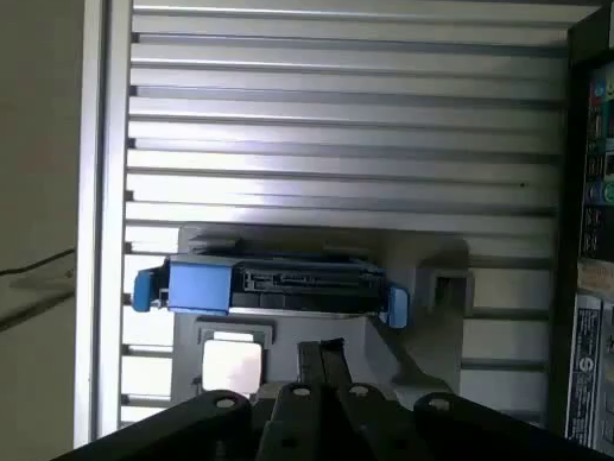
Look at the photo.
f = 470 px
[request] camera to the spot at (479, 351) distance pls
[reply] About 0.365 m.
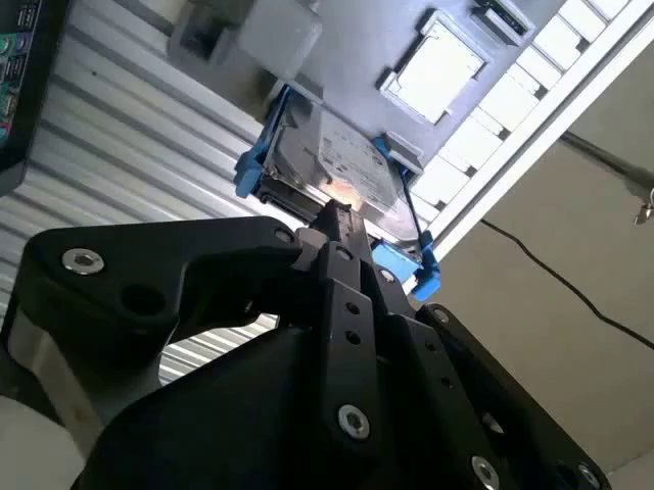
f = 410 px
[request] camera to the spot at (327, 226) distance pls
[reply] About 0.154 m.
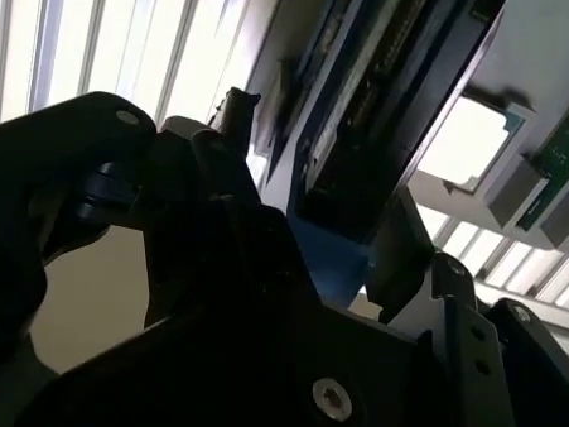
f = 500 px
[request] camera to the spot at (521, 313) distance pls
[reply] About 0.114 m.
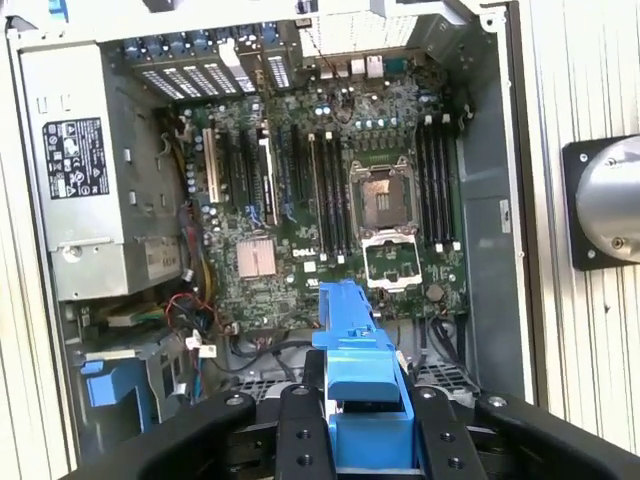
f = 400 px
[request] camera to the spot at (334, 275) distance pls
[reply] About 0.487 m.
